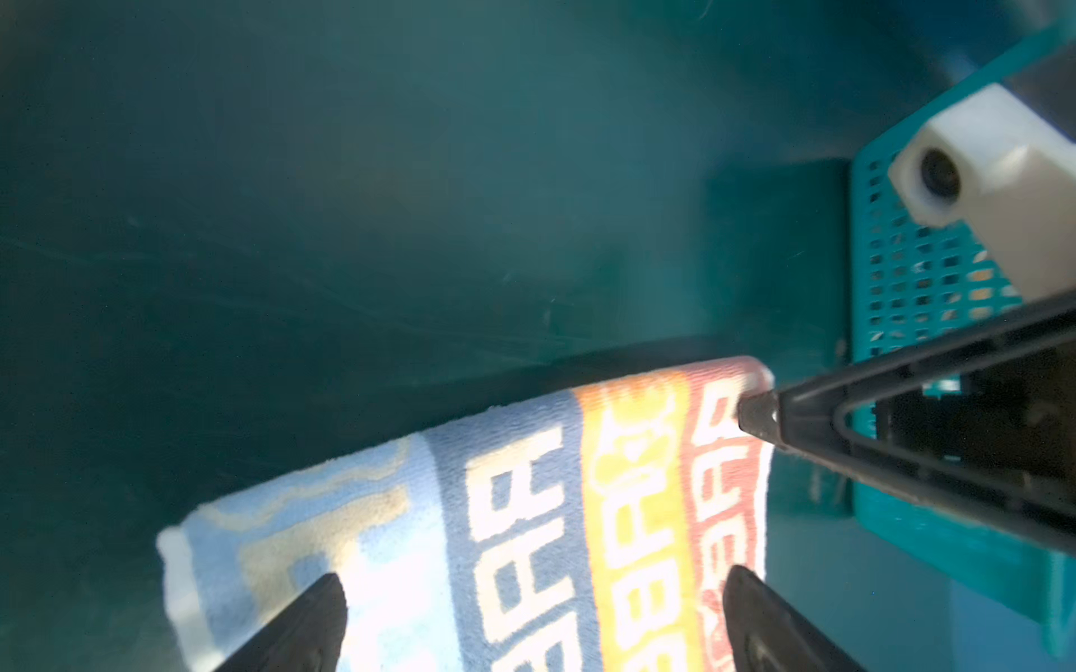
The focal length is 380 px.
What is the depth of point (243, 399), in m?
0.11
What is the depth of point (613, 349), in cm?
17.8
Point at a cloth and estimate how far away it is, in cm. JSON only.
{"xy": [539, 535], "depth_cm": 14.8}
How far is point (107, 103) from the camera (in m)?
0.10
